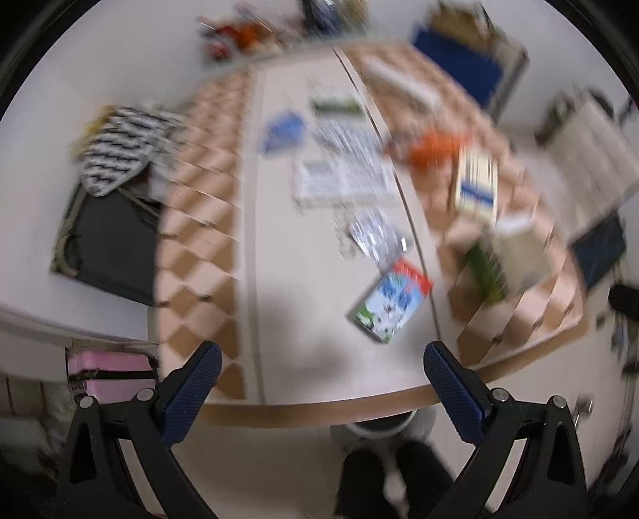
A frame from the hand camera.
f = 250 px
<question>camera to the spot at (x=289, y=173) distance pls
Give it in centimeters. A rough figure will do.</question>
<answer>39 cm</answer>
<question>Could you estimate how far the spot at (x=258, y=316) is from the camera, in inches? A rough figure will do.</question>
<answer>13 in</answer>
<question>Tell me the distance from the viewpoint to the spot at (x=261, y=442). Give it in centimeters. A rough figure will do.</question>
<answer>90 cm</answer>
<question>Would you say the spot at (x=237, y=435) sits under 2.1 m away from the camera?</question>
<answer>yes</answer>
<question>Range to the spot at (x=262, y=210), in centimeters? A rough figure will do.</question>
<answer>37 cm</answer>
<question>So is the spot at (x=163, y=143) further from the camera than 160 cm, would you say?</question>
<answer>no</answer>
